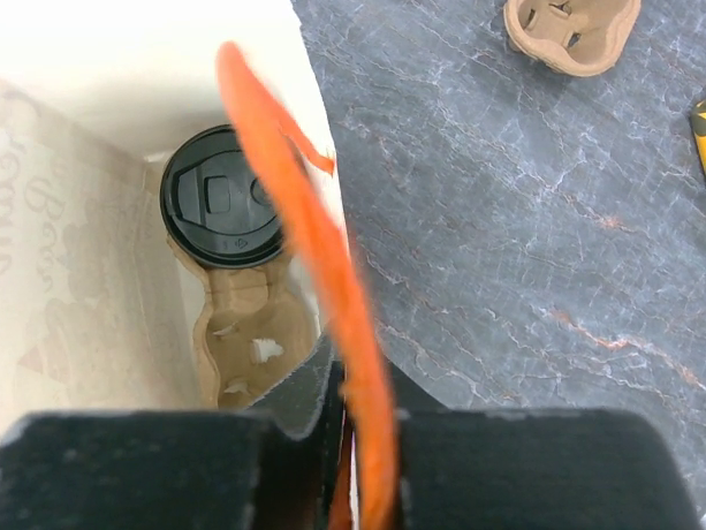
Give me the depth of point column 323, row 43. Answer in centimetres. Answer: 39.7 cm, roughly.
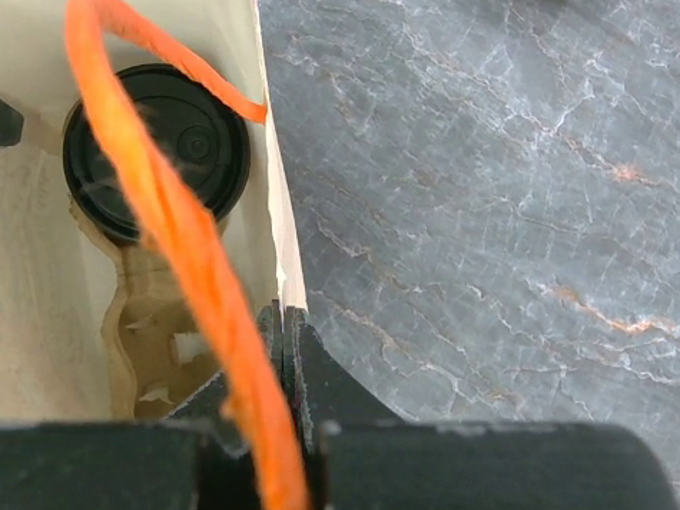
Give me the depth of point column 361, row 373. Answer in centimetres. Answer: 39.8 cm, roughly.
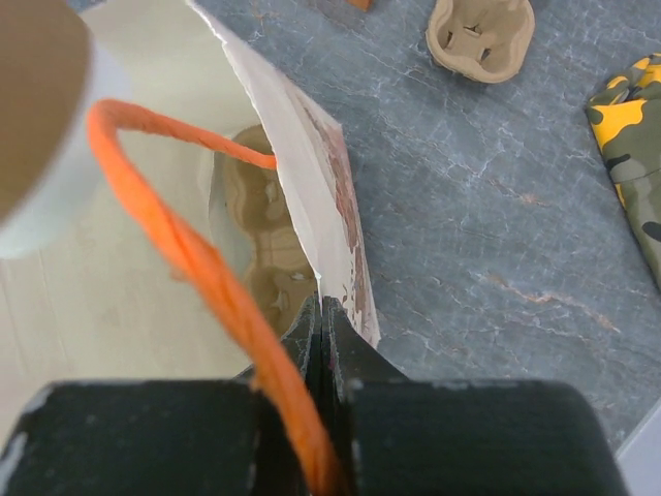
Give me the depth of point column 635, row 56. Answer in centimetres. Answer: 47.7 cm, roughly.
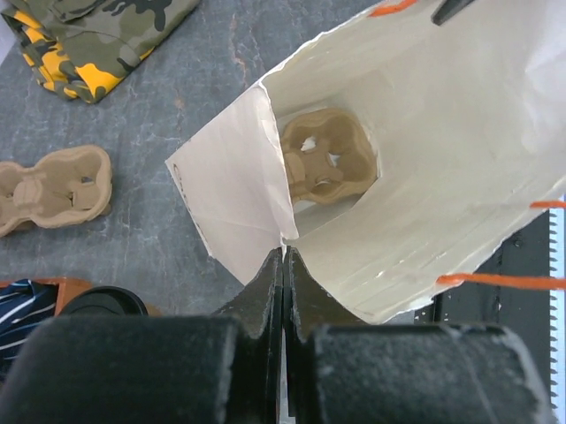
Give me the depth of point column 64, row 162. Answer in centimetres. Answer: 44.5 cm, roughly.
